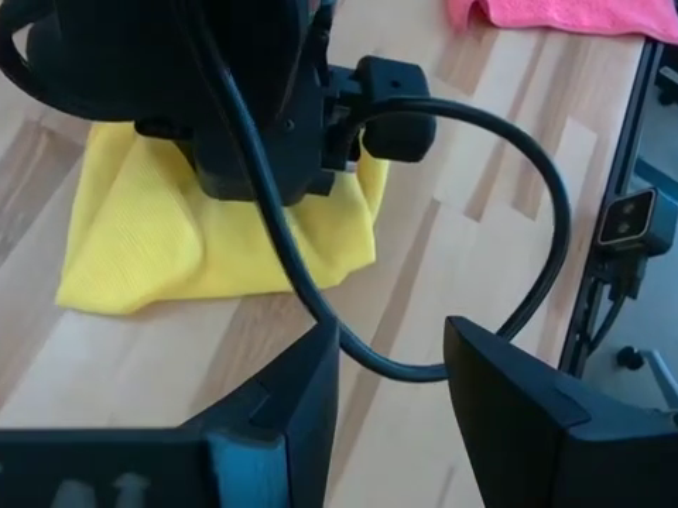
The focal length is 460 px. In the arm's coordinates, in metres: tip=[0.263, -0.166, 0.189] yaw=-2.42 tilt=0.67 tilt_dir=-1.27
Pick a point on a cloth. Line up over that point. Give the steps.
Cloth: pixel (165, 244)
Spot straight below the gripper: (271, 362)
Gap right in the picture ≈ -0.066 m
Gap up in the picture ≈ 0.062 m
Picture right, in the arm's axes = (cos(yaw), sin(yaw)) = (cos(-2.42), sin(-2.42)) = (-0.751, -0.661)
Picture up, in the arm's axes = (-sin(yaw), cos(yaw)) = (0.661, -0.751)
Move = gap right * picture right + gap up * picture up = -0.066 * (-0.751, -0.661) + 0.062 * (0.661, -0.751) = (0.091, -0.003) m
New position = tip + move = (0.263, -0.166) + (0.091, -0.003) = (0.354, -0.169) m
Distance to move = sqrt(0.091^2 + (-0.003)^2) = 0.091 m
Lined up before moving (within 0.02 m)? 0.091 >= 0.02, so no
